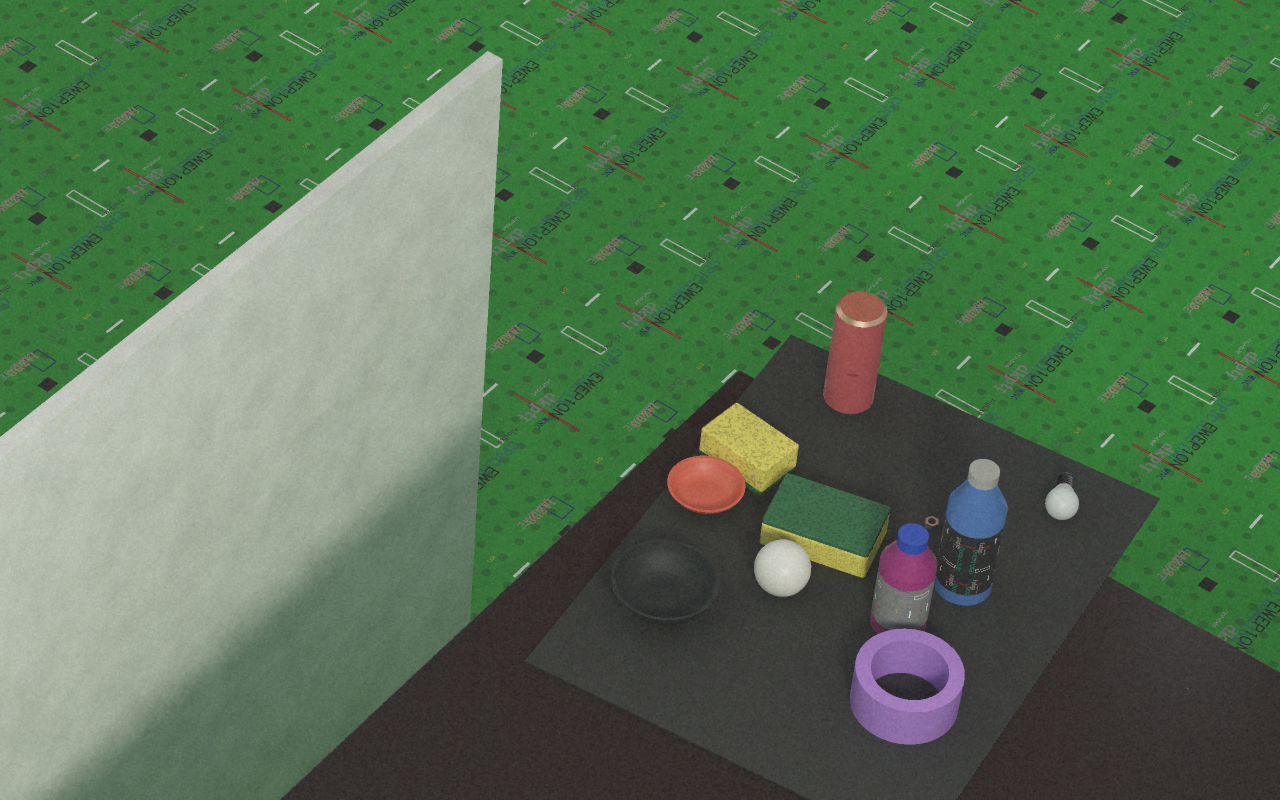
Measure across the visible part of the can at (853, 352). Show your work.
Physical size ≈ 5.1 cm
Edges: (830, 349), (879, 356)
Size in pixels = sqrt((879 - 830)^2 + (356 - 349)^2) = 49 px
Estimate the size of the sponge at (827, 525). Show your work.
Physical size ≈ 11.8 cm
Edges: (769, 506), (880, 543)
Size in pixels = sqrt((880 - 769)^2 + (543 - 506)^2) = 117 px
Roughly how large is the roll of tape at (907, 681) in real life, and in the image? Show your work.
Physical size ≈ 11.6 cm
Edges: (895, 742), (918, 630)
Size in pixels = sqrt((918 - 895)^2 + (742 - 630)^2) = 114 px
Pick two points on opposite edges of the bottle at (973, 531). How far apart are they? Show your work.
Physical size ≈ 5.8 cm
Edges: (943, 526), (1001, 537)
Size in pixels = sqrt((1001 - 943)^2 + (537 - 526)^2) = 59 px
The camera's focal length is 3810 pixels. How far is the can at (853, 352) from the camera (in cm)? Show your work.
Depth = focal length * physical size / size in pixels = 3810 * 5.1 / 49 = 396.6 cm
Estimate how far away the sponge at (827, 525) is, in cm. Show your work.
Depth = focal length * physical size / size in pixels = 3810 * 11.8 / 117 = 384.3 cm
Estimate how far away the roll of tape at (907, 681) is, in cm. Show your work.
Depth = focal length * physical size / size in pixels = 3810 * 11.6 / 114 = 387.7 cm
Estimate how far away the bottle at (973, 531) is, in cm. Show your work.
Depth = focal length * physical size / size in pixels = 3810 * 5.8 / 59 = 374.5 cm
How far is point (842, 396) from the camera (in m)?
3.96
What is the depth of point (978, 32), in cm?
564.8
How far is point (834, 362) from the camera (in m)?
3.94
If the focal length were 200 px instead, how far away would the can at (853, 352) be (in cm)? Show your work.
Depth = focal length * physical size / size in pixels = 200 * 5.1 / 49 = 20.8 cm
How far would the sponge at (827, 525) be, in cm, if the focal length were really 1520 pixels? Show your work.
Depth = focal length * physical size / size in pixels = 1520 * 11.8 / 117 = 153.3 cm
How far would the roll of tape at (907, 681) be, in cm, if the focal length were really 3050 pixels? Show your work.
Depth = focal length * physical size / size in pixels = 3050 * 11.6 / 114 = 310.4 cm
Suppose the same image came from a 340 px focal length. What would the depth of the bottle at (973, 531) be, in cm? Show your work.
Depth = focal length * physical size / size in pixels = 340 * 5.8 / 59 = 33.4 cm
